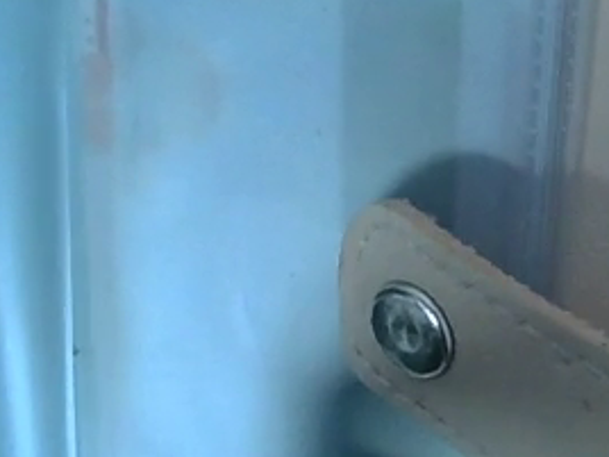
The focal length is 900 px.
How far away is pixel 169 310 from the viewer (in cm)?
11.1

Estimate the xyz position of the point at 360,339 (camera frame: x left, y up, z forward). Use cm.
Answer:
(-0.6, -1.1, 9.2)

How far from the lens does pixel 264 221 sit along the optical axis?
3.90 inches

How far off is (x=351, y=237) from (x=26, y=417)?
64 mm

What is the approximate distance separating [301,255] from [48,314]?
4.4cm

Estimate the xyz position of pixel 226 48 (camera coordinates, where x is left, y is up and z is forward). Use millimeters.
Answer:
(8, 19, 96)

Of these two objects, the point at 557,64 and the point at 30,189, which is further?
the point at 30,189

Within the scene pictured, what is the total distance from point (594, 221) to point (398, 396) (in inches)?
1.03

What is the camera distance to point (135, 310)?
0.11 metres

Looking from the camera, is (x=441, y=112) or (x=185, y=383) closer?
(x=441, y=112)

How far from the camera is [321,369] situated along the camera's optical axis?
99 millimetres

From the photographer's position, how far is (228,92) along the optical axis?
3.84 inches

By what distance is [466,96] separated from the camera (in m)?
0.08

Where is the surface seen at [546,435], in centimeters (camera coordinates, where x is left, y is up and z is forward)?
(-2.2, -1.9, 8.0)

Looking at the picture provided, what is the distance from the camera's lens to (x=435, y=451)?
0.307 feet

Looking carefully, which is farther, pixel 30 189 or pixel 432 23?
pixel 30 189

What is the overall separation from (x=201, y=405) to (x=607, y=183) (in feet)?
0.19

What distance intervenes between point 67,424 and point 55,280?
0.02m

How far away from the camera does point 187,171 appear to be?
0.340 ft

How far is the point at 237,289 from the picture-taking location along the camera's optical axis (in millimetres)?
104

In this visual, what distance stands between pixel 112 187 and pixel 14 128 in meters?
0.02
